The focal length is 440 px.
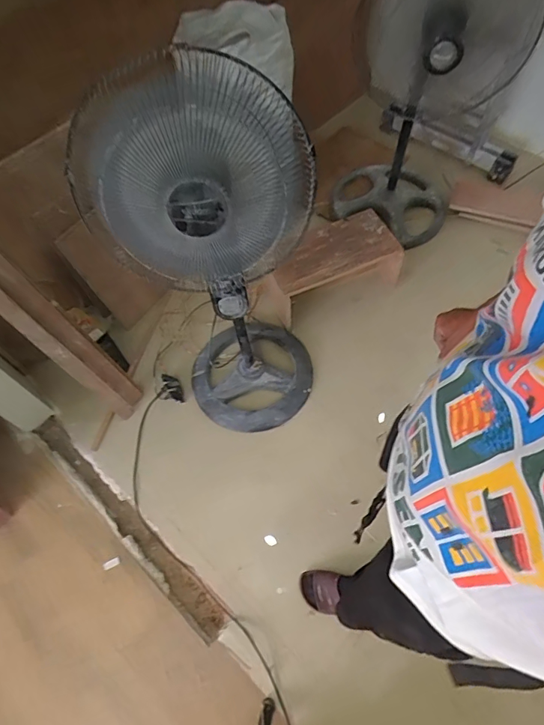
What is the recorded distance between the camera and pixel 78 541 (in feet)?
4.27

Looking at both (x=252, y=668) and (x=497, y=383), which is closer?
(x=497, y=383)

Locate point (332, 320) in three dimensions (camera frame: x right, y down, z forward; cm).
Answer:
(21.5, -14.8, 158.3)

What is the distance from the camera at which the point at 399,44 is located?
50.06 inches

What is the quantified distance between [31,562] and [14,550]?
0.07 meters

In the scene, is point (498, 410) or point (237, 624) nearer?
point (498, 410)

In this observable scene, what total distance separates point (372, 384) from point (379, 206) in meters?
0.71

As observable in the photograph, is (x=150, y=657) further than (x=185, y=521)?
No

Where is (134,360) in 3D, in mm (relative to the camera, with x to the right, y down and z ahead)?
(-503, -7, 1621)

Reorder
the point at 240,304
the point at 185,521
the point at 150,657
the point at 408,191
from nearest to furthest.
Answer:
the point at 240,304 → the point at 150,657 → the point at 185,521 → the point at 408,191

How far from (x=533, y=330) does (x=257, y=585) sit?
1191 millimetres

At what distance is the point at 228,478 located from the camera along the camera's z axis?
1.46 metres

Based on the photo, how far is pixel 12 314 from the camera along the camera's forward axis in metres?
0.99

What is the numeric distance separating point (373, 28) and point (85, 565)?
167.8cm

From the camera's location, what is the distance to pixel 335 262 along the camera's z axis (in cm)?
147.5

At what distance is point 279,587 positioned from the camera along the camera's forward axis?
4.079ft

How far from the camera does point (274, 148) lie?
2.308 ft

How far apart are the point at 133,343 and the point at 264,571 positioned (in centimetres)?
88.9

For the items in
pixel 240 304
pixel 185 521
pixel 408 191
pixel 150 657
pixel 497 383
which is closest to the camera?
pixel 497 383

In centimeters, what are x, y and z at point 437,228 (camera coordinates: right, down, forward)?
(65.9, -53.4, 176.3)

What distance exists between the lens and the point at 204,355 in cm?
155.8

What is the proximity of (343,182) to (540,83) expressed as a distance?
2.720ft

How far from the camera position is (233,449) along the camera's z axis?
1.50m
